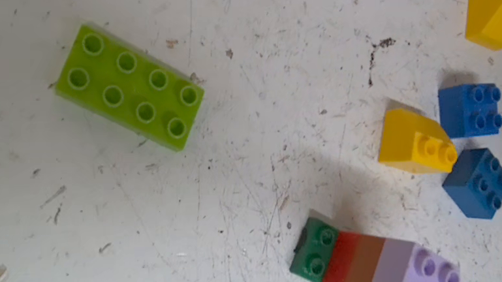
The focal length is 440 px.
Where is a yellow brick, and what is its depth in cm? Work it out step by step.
Pixel: (419, 150)
Opposite edges: (410, 172), (427, 117)
Apparent size = √((427 − 410)² + (172 − 117)²) = 58 px
True size ≈ 3.3 cm
Distance from the camera = focal length × true size / apparent size = 440 × 3.3 / 58 = 25.0 cm
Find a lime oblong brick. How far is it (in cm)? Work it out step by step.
Pixel: (115, 79)
Opposite edges: (67, 56), (195, 118)
Apparent size = √((195 − 67)² + (118 − 56)²) = 142 px
True size ≈ 6.3 cm
Distance from the camera = focal length × true size / apparent size = 440 × 6.3 / 142 = 19.5 cm
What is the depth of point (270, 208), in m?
0.243
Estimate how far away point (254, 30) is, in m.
0.240
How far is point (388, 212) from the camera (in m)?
0.275
